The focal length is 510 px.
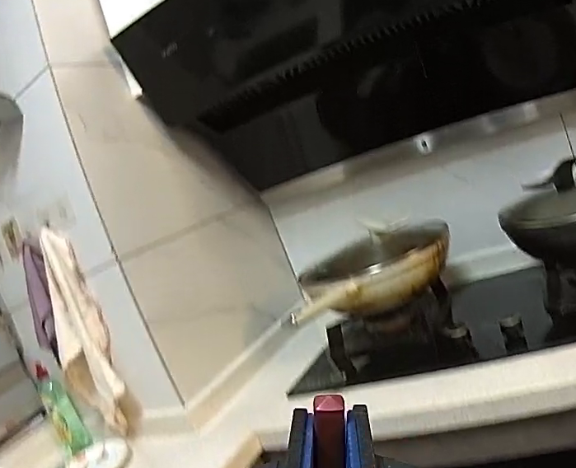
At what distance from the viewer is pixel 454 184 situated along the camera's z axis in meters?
1.18

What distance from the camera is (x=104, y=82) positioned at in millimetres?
983

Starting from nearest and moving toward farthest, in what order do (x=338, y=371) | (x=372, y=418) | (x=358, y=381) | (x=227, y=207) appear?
(x=372, y=418) < (x=358, y=381) < (x=338, y=371) < (x=227, y=207)

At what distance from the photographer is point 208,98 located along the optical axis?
1.03 m

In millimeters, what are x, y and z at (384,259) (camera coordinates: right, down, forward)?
(176, 45, 926)

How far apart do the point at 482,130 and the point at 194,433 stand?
0.88 m

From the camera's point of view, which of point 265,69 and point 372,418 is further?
point 265,69

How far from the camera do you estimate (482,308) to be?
3.174ft

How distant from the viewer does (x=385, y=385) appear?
0.82 m

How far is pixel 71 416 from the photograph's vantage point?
104.7 cm

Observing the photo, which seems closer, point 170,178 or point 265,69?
point 265,69

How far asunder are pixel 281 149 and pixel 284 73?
0.858 feet

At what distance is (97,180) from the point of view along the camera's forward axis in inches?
35.68

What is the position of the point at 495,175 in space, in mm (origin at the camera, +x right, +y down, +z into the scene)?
(484, -146, 1133)

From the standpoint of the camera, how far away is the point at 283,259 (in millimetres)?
1406

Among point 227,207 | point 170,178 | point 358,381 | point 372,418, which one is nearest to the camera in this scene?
point 372,418

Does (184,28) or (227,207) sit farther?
(227,207)

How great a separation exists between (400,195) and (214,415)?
0.68 meters

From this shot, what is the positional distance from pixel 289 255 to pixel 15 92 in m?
0.84

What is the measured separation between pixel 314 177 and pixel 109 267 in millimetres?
575

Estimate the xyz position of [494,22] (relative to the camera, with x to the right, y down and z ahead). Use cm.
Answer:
(39.4, -43.0, 89.2)

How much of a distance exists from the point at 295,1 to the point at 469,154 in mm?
554

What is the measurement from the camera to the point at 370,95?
1.07 m
